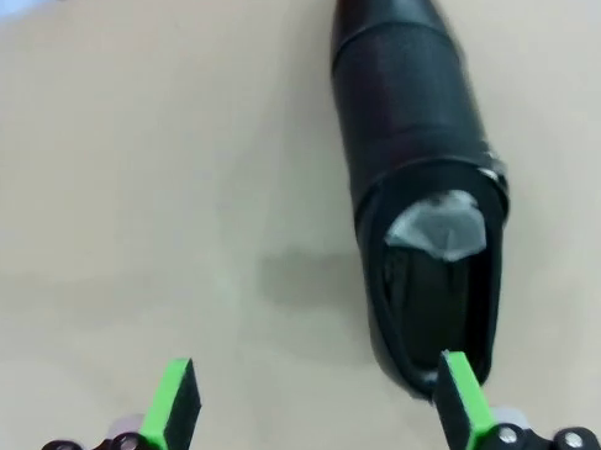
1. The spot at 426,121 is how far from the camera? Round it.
21 centimeters from the camera.
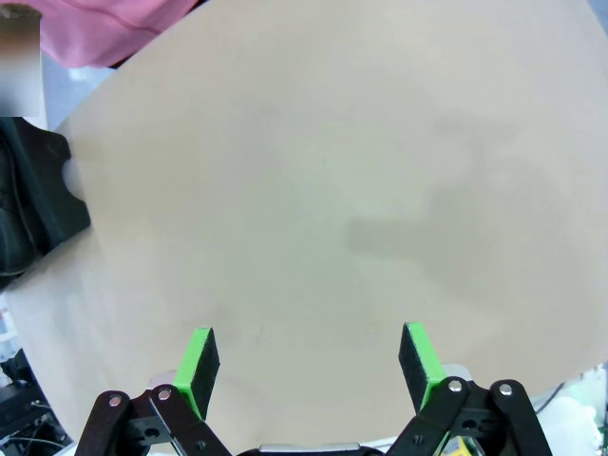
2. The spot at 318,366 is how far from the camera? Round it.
38 centimeters from the camera.
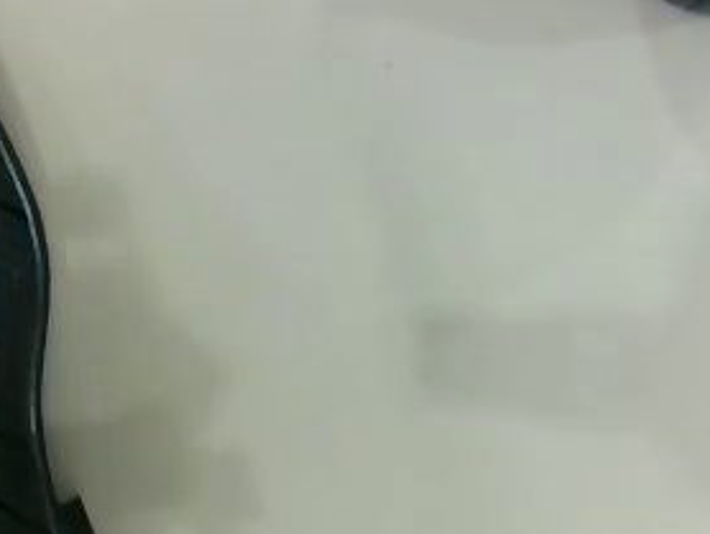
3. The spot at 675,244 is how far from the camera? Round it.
27 centimeters from the camera.
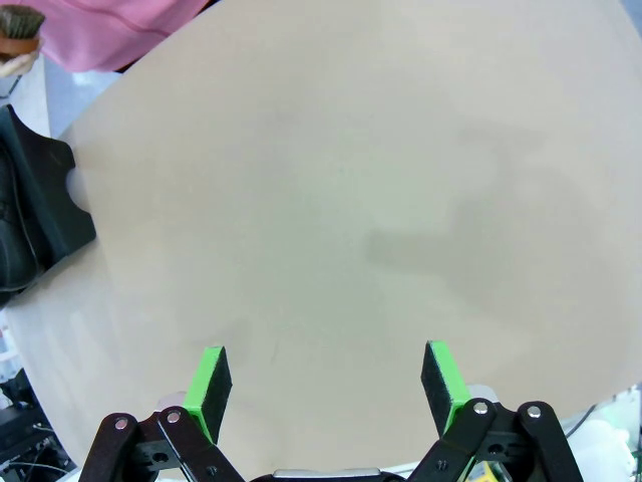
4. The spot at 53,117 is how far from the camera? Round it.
168 centimeters from the camera.
